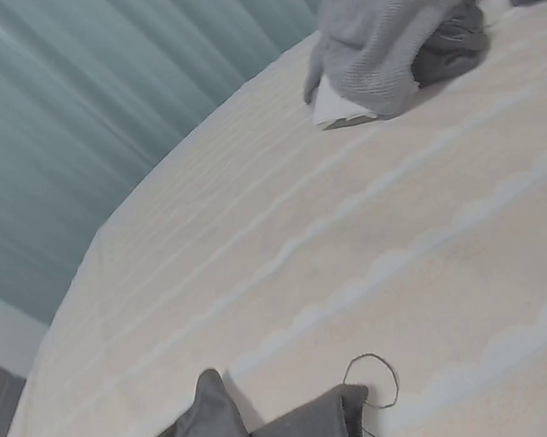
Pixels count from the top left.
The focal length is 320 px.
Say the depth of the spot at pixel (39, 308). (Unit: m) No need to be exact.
2.13 m.

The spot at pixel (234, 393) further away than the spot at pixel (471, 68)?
No.

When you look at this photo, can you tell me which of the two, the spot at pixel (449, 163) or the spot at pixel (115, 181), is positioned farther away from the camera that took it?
The spot at pixel (115, 181).

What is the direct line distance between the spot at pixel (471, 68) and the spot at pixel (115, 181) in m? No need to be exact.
1.70 m.

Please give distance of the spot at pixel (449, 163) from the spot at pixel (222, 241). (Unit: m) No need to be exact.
0.24 m.

